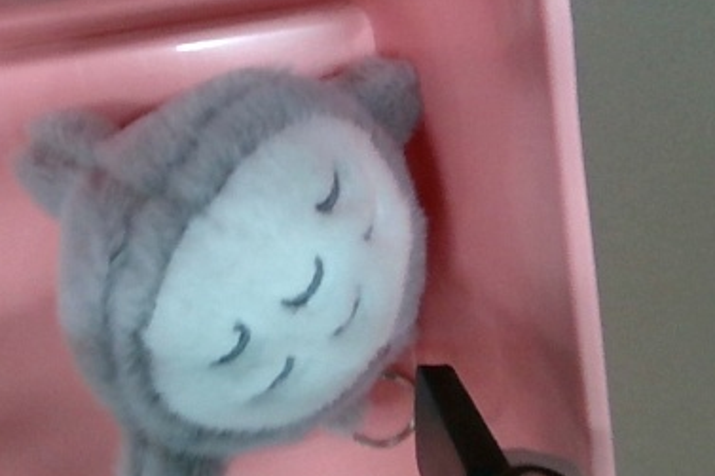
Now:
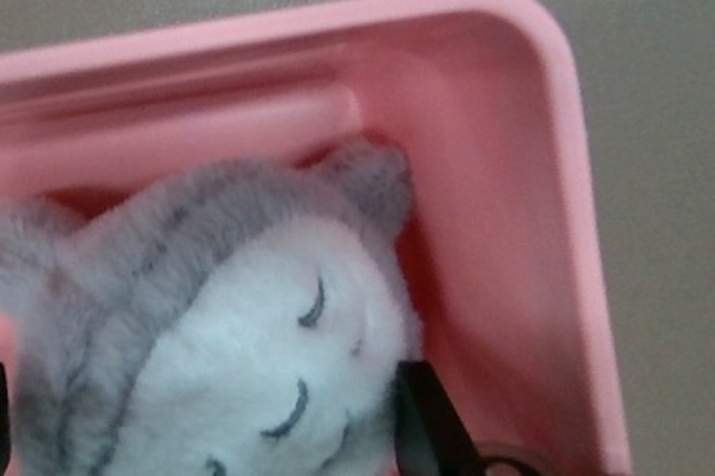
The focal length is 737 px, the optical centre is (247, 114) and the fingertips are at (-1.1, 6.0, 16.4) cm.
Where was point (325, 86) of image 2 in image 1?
[340, 9]
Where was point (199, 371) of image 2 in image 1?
[227, 248]
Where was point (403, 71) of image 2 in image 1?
out of view
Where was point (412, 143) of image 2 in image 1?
[422, 56]
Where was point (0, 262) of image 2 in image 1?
[43, 165]
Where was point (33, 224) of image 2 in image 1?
[72, 130]
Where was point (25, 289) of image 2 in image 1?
[68, 185]
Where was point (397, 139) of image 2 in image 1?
[407, 53]
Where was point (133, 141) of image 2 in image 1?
[162, 59]
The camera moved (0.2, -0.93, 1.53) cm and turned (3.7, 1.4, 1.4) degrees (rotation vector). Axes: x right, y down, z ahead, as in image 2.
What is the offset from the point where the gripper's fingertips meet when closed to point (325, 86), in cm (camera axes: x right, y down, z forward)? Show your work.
Same point in image 1: (340, 9)
Lens distortion: small
With the camera's turn undone = (340, 9) rotated by (-3.7, -1.4, -1.4) degrees = (319, 55)
Disparity in y = 55 - 86 = -31 px
Pixels from centre = 55 - 114 = -59 px
Depth = (focal length * move down - pixels from centre * move ahead) / disparity = (737 * (-0.93) - (-59) * 1.53) / (-31) = (-685.41 - (-90.27)) / (-31) = -595.14 / (-31) = 19.2 cm
Right of the camera = (x - centre x) * depth / focal length = (325 - 247) * 19.2 / 737 = 2.0 cm
Down from the camera = (y - centre y) * depth / focal length = (86 - 114) * 19.2 / 737 = -0.7 cm
Offset = (right, down, depth) - fingertips = (2.0, -0.7, 19.2) - (-1.1, 6.0, 16.4) = (3.1, -6.7, 2.8) cm
If I closed now, would that point be between the fingertips? no
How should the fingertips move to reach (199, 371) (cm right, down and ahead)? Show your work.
Same point in image 1: (227, 248)
Lens distortion: small
With the camera's turn undone = (227, 248) rotated by (-3.7, -1.4, -1.4) degrees = (212, 299)
Disparity in y = 299 - 371 = -72 px
Pixels from centre = 299 - 114 = 185 px
Depth = (focal length * move down - pixels from centre * move ahead) / disparity = (737 * (-0.93) - 185 * 1.53) / (-72) = (-685.41 - 283.05) / (-72) = -968.46 / (-72) = 13.5 cm
Right of the camera = (x - centre x) * depth / focal length = (199 - 247) * 13.5 / 737 = -0.9 cm
Down from the camera = (y - centre y) * depth / focal length = (371 - 114) * 13.5 / 737 = 4.7 cm
Offset = (right, down, depth) - fingertips = (-0.9, 4.7, 13.5) - (-1.1, 6.0, 16.4) = (0.2, -1.3, -2.9) cm
If I closed now, would that point be between the fingertips? maybe
